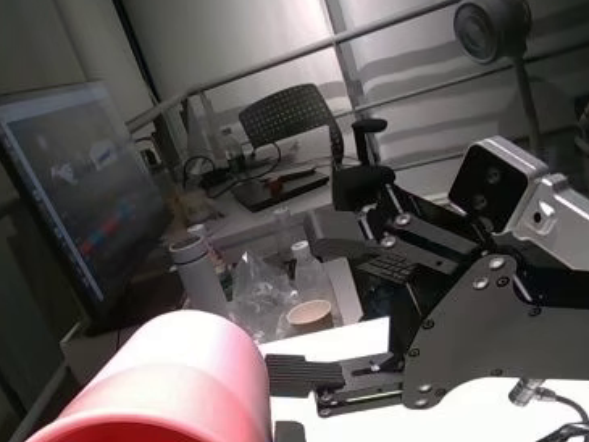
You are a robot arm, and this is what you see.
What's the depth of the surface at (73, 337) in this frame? 4.0 feet, roughly.
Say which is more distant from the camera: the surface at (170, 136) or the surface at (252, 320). The surface at (170, 136) is further.
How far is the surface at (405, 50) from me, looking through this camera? About 10.4 feet.
